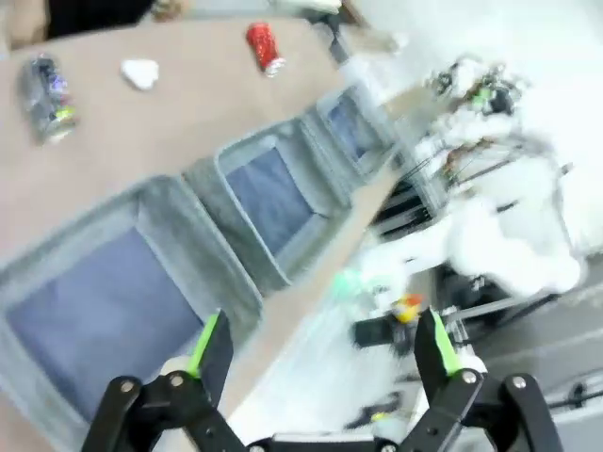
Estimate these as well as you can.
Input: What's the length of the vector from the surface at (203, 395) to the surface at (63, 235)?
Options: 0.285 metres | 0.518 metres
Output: 0.285 metres
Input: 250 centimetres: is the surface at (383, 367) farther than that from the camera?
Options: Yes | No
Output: No
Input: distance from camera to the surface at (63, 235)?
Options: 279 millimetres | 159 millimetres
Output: 279 millimetres
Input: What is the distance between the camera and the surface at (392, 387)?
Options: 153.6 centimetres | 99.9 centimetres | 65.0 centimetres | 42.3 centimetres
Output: 99.9 centimetres
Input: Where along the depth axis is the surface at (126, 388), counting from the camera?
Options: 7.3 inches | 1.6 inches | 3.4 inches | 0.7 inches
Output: 3.4 inches
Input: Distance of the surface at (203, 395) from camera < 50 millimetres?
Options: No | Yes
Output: No
